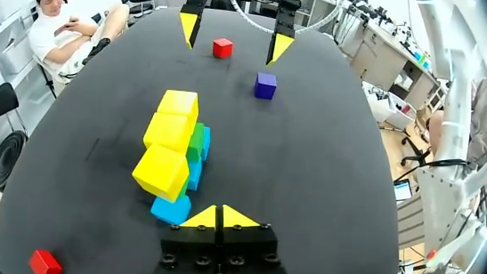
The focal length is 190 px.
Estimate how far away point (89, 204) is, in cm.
18.3
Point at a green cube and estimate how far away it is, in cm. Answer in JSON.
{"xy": [195, 146], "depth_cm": 17.3}
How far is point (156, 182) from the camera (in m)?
0.119
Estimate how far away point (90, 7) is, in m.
1.417
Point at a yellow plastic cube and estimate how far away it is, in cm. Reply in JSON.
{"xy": [177, 101], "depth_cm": 16.4}
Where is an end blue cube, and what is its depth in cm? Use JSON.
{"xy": [266, 83], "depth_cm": 28.2}
